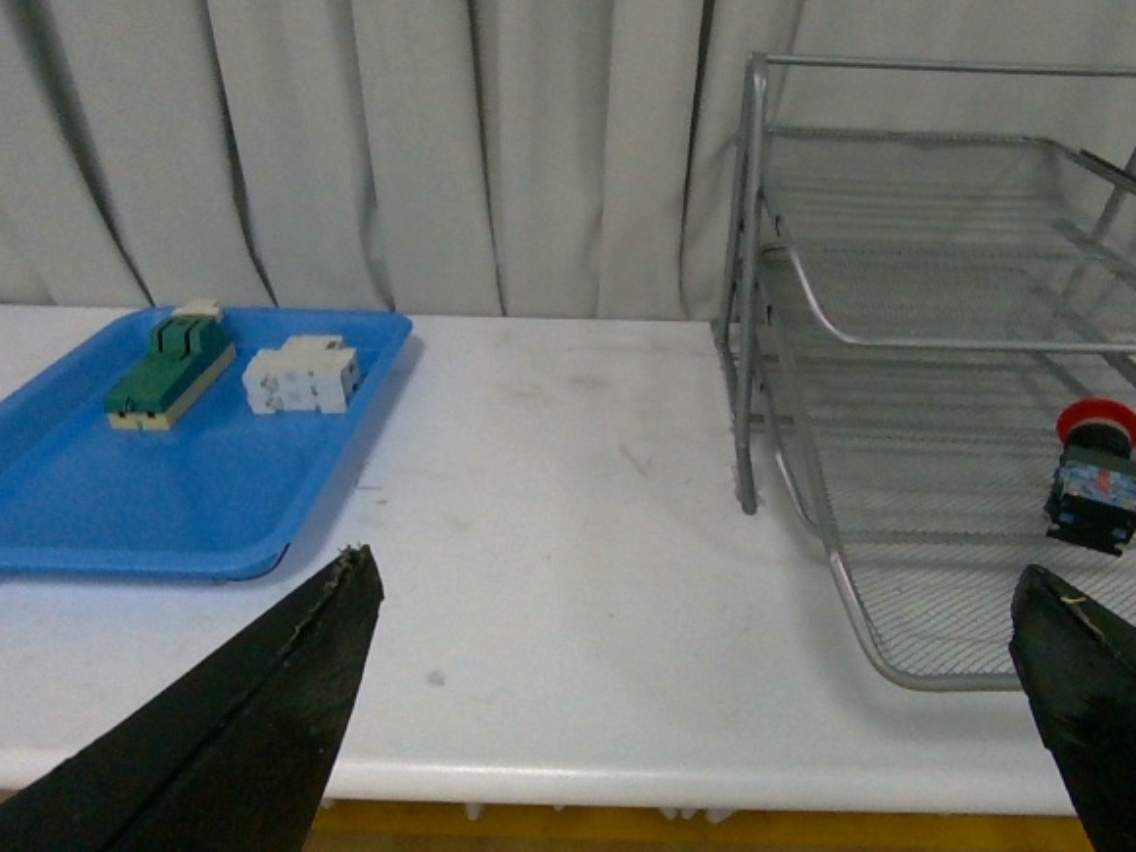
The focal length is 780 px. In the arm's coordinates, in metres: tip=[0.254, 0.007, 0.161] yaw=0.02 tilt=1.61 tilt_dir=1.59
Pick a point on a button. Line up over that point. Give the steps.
Button: at (1099, 480)
Spot straight below the gripper: below the image
Gap right in the image ≈ 0.218 m
Gap up in the image ≈ 0.216 m
Image right, in the arm's axes = (cos(yaw), sin(yaw)) = (cos(0.02), sin(0.02)) = (1.000, 0.020)
Image up, in the arm's axes = (-sin(yaw), cos(yaw)) = (-0.020, 1.000)
Move = gap right × image right + gap up × image up = 0.218 × (1.000, 0.020) + 0.216 × (-0.020, 1.000) = (0.214, 0.220) m
Goal = tip + move = (0.254, 0.007) + (0.214, 0.220) = (0.468, 0.227) m
Distance to move = √(0.214² + 0.220²) = 0.307 m
Lined up before moving (within 0.02 m)? 0.307 ≥ 0.02, so no
